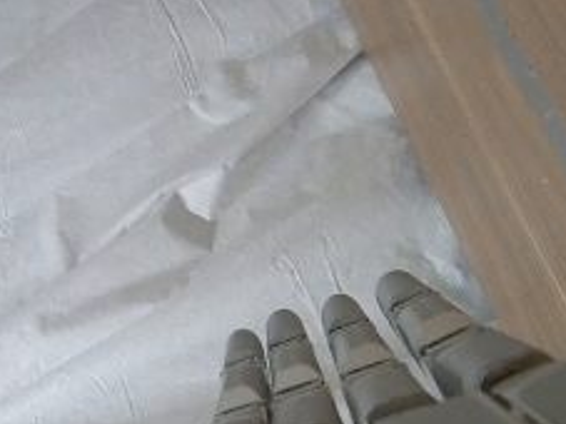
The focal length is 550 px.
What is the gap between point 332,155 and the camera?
0.66 metres

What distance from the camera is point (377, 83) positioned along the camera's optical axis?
67.1 centimetres

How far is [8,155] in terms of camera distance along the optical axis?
0.69m

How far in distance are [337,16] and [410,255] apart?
26.2cm

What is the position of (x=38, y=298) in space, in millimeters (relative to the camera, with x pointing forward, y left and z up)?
(614, 291, -92)

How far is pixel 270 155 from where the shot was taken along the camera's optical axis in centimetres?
66.2

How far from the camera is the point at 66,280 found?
62.1cm

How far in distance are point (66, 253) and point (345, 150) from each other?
0.34m

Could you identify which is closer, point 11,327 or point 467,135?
point 467,135

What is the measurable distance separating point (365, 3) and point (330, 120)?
0.11 m

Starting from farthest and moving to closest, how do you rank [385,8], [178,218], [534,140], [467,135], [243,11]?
[243,11], [178,218], [385,8], [467,135], [534,140]

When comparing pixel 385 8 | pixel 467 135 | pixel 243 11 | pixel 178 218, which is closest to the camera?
pixel 467 135

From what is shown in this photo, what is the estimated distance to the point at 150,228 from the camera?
63.3 centimetres

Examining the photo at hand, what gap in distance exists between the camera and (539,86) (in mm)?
369

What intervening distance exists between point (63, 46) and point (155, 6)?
0.427ft

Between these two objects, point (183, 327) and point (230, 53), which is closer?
point (183, 327)

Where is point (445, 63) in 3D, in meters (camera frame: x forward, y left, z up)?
(0.486, -0.114, 0.099)

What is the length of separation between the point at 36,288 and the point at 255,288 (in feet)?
0.89

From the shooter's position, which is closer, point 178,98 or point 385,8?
point 385,8

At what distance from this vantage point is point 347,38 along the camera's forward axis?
2.252 feet

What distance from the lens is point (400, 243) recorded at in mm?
638

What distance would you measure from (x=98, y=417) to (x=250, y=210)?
282mm

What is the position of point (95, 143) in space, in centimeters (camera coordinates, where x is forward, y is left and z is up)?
(68.9, 23.7, 8.1)
